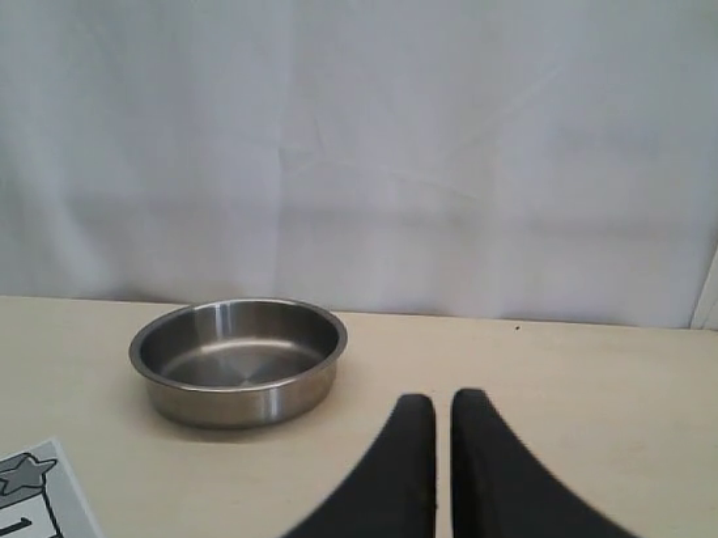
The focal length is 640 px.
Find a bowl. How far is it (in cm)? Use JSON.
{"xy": [237, 363], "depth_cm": 60.5}
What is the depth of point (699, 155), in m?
0.646
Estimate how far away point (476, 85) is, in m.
0.623
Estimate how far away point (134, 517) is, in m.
0.418
